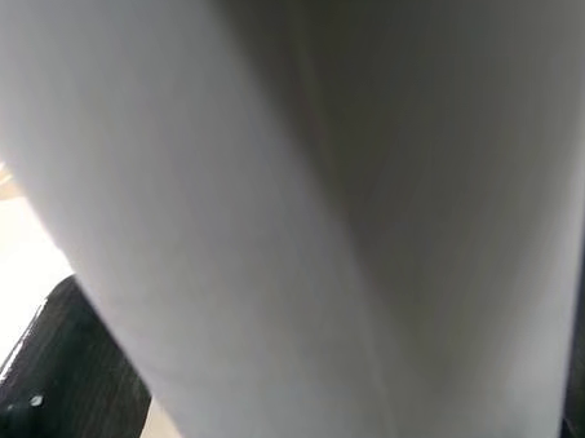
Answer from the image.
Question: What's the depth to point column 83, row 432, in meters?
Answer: 0.063

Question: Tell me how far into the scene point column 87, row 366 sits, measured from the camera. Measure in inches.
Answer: 2.6

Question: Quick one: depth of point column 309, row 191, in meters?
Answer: 0.049

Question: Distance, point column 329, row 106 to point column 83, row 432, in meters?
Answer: 0.049

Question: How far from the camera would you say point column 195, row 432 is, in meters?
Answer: 0.068

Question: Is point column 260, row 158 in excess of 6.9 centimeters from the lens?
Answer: nope

